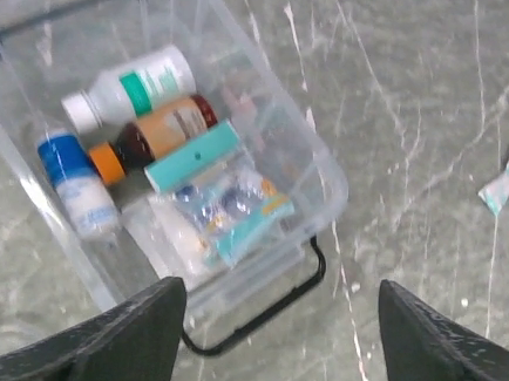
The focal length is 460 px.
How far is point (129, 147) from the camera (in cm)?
34.6
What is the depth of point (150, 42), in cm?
37.6
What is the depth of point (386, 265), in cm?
42.4
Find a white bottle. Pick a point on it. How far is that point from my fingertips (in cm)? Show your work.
Where the fingertips would meet: pixel (302, 292), depth: about 14.9 cm
White bottle: pixel (127, 90), depth: about 35.2 cm
Ahead = object depth - fingertip depth = 35.2 - 14.9 = 20.3 cm
Right of the fingertips: about -13.3 cm
Down from the fingertips: about -12.9 cm
Total distance = sqrt(ahead^2 + right^2 + down^2) = sqrt(20.3^2 + (-13.3)^2 + (-12.9)^2) = 27.5 cm
